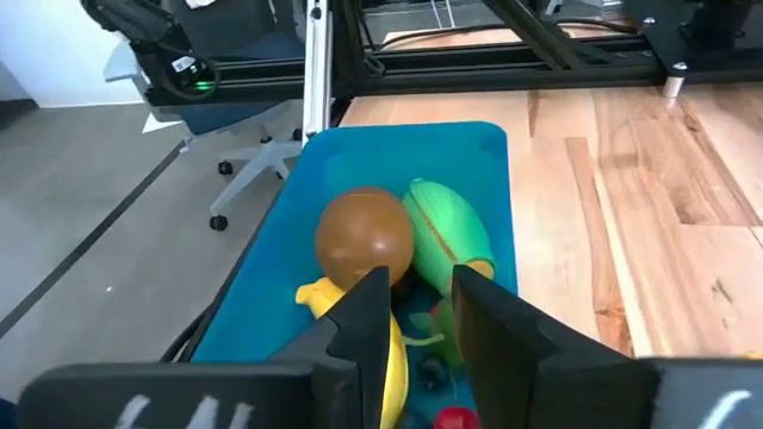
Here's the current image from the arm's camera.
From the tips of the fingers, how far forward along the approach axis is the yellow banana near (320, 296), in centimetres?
8.5 centimetres.
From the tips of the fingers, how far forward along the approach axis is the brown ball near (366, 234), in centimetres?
7.7 centimetres.
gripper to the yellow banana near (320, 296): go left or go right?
Left.
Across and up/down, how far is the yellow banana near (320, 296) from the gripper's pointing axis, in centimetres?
Left 4.8 centimetres; down 5.9 centimetres.
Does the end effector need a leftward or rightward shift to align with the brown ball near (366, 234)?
Left.
